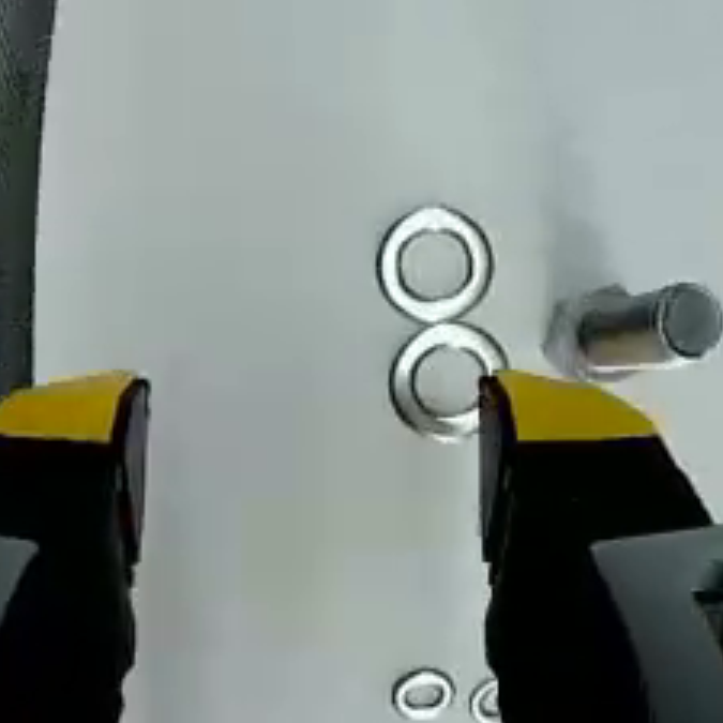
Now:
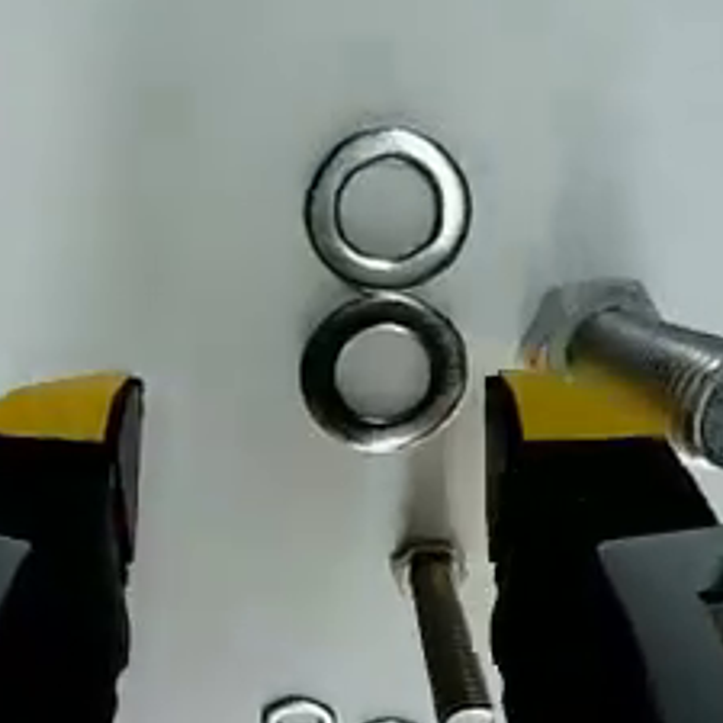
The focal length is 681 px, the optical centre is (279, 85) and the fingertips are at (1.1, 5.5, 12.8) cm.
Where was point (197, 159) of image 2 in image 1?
[287, 248]
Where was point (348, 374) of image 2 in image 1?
[423, 384]
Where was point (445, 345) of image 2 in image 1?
[490, 354]
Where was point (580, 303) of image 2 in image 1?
[580, 306]
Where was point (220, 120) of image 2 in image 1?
[300, 218]
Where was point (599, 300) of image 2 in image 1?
[592, 300]
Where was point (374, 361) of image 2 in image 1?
[441, 372]
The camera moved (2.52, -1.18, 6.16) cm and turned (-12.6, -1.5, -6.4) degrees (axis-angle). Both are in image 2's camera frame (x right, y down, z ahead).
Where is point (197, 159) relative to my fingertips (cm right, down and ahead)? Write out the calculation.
In image 1: (287, 248)
Lens distortion: small
Without the rotation = (287, 248) rotated by (12.6, 1.5, 6.4) degrees = (295, 96)
Disparity in x = 295 − 197 = 98 px
Pixels from centre = 295 − 279 = 16 px
Depth = (focal length × move right − pixels from centre × move ahead) / disparity = (681 × 2.52 − 16 × 6.16) / 98 = (1716.12 − 98.56) / 98 = 1617.56 / 98 = 16.5 cm
Right of the camera = (x − centre x) × depth / focal length = (197 − 279) × 16.5 / 681 = -2.0 cm
Down from the camera = (y − centre y) × depth / focal length = (159 − 85) × 16.5 / 681 = 1.8 cm
From the fingertips = (right, down, depth) − fingertips = (-2.0, 1.8, 16.5) − (1.1, 5.5, 12.8) = (-3.1, -3.7, 3.7) cm
If I closed now, would that point be between the fingertips? no
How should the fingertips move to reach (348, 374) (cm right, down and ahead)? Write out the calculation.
In image 1: (423, 384)
Lens distortion: too large to triangulate
Estimated depth ≈ 14.2 cm
Right of the camera ≈ 1.5 cm
Down from the camera ≈ 6.5 cm
From the fingertips = (right, down, depth) − fingertips = (1.5, 6.5, 14.2) − (1.1, 5.5, 12.8) = (0.4, 1.0, 1.4) cm
If I closed now, would that point be between the fingertips? maybe
